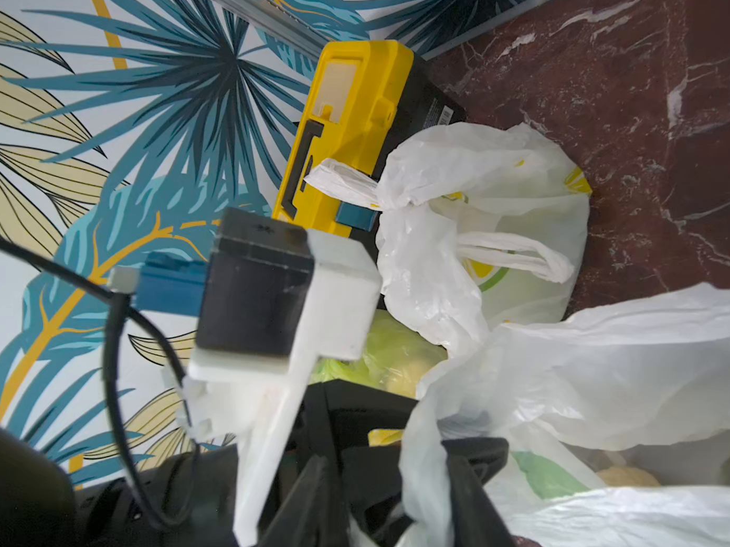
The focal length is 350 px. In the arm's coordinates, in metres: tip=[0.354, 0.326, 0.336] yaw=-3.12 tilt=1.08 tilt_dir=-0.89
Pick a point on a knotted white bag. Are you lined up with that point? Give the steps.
Knotted white bag: at (482, 220)
Going straight down, the gripper lands at: (675, 422)
Offset right in the picture ≈ -0.087 m
Offset up in the picture ≈ 0.164 m
Picture right, in the arm's axes = (cos(yaw), sin(yaw)) = (cos(-3.12), sin(-3.12)) = (-1.000, -0.022)
Picture up, in the arm's axes = (-sin(yaw), cos(yaw)) = (0.022, -1.000)
Move = offset right · picture right + offset up · picture up = -0.087 · (-1.000, -0.022) + 0.164 · (0.022, -1.000) = (0.091, -0.162) m
New position = tip + move = (0.354, 0.326) + (0.091, -0.162) = (0.445, 0.164) m
Distance to move = √(0.091² + (-0.162)²) = 0.186 m
Lined up (within 0.02 m)? 0.186 ≥ 0.02, so no
